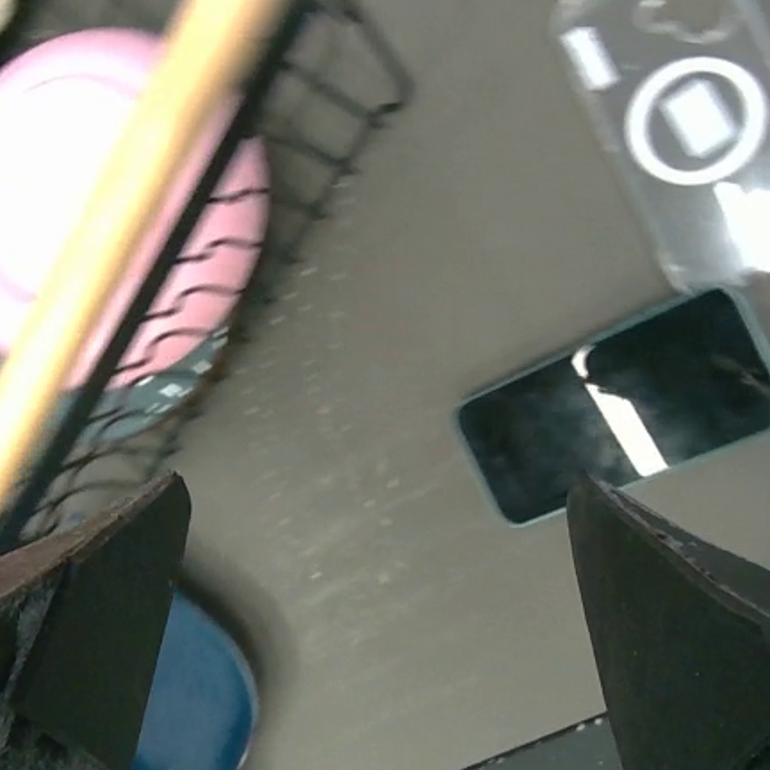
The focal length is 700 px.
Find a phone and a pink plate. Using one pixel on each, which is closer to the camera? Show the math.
Phone: at (678, 382), depth ~ 32.2 cm
Pink plate: at (32, 139), depth ~ 36.3 cm
Depths: 32.2 < 36.3
Closer to the camera: phone
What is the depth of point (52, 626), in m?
0.09
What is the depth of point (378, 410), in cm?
38.2
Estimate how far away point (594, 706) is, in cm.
36.0
